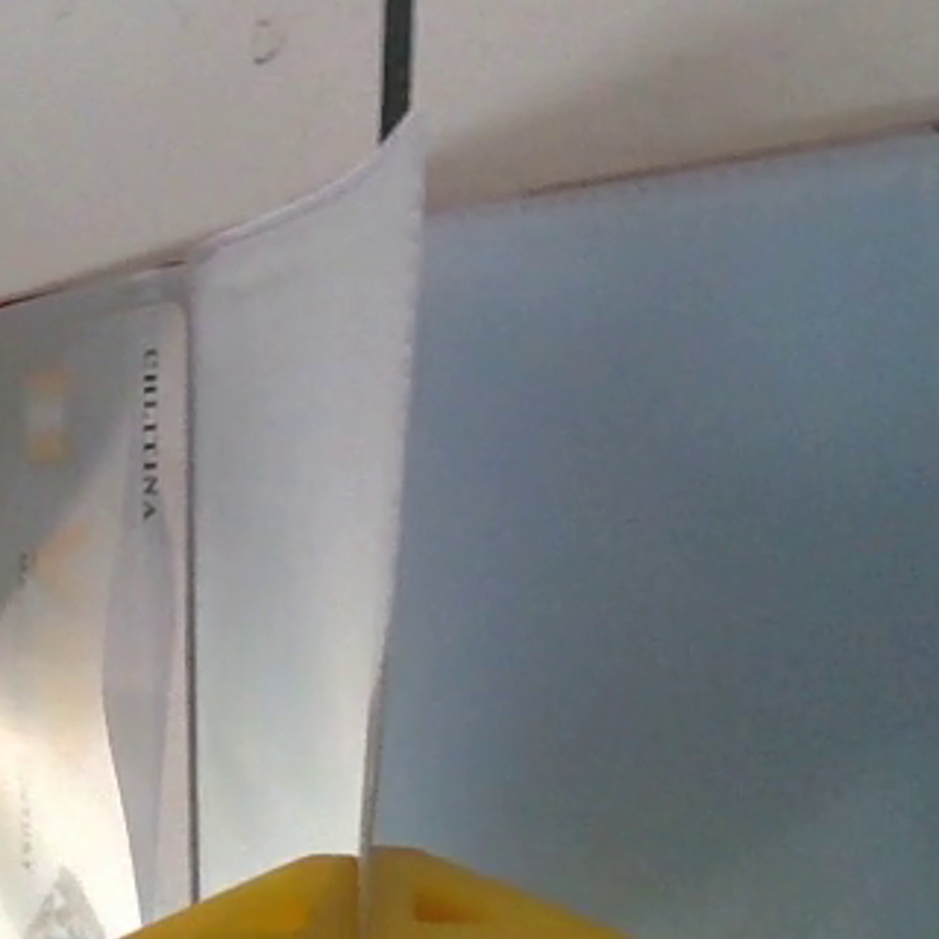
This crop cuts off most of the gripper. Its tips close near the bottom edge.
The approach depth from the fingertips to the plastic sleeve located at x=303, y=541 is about 1.8 in.
